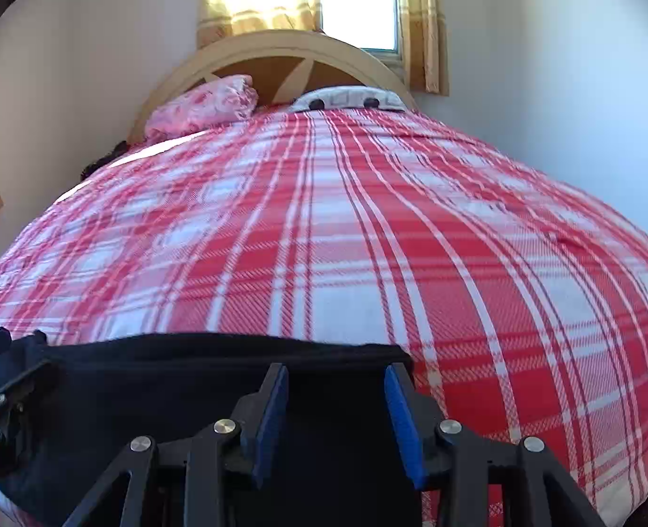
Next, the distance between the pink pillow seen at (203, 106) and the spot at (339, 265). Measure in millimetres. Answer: Best guess: 1321 millimetres.
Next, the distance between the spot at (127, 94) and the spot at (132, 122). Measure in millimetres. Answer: Best guess: 221 millimetres.
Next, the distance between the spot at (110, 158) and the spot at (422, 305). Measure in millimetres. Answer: Best guess: 1996 millimetres.
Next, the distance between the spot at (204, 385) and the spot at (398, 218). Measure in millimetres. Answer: Best guess: 218 millimetres.
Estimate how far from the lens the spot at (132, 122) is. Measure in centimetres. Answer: Looks like 151.7 centimetres.
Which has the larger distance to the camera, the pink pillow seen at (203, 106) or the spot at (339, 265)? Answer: It's the pink pillow seen at (203, 106).
